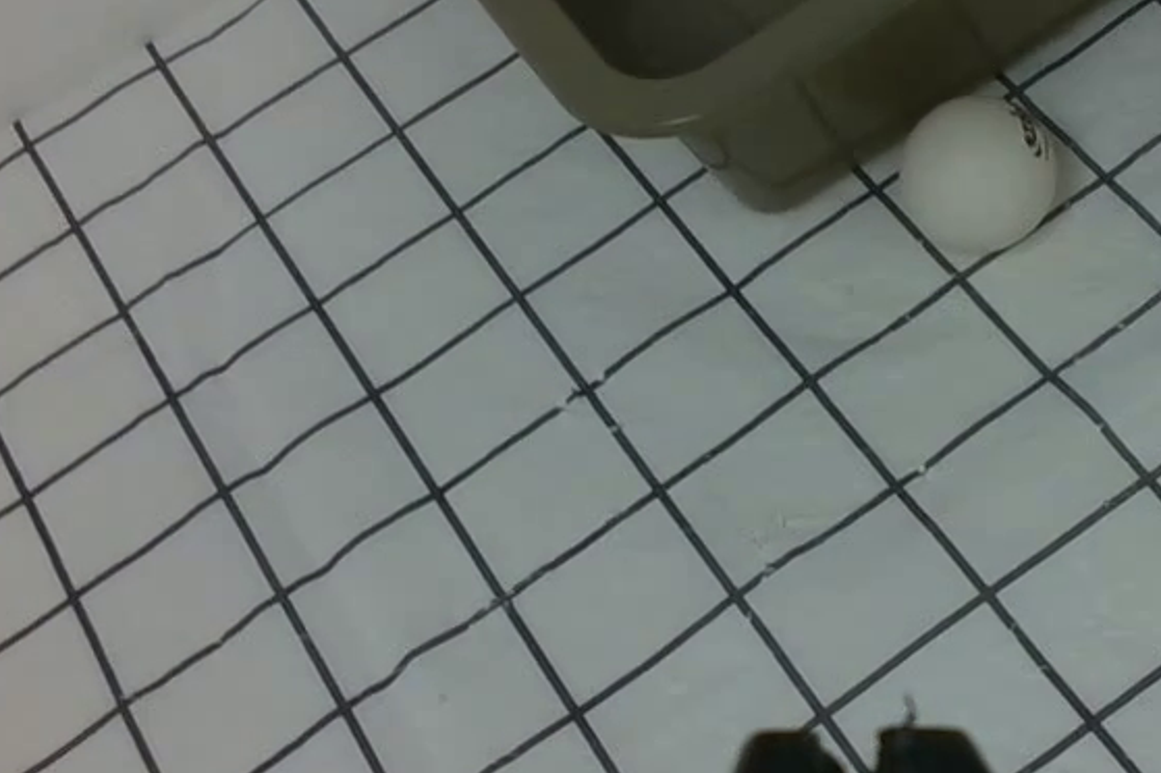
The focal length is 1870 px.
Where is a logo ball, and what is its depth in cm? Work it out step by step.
Location: (977, 173)
Edge pixels: (916, 221), (1048, 123)
Span in pixels = √((1048 − 916)² + (221 − 123)²) = 164 px
True span ≈ 4.1 cm
Distance from the camera = focal length × true span / span in pixels = 1870 × 4.1 / 164 = 46.7 cm
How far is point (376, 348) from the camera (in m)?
0.518
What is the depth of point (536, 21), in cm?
44.4
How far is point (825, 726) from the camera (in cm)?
43.1
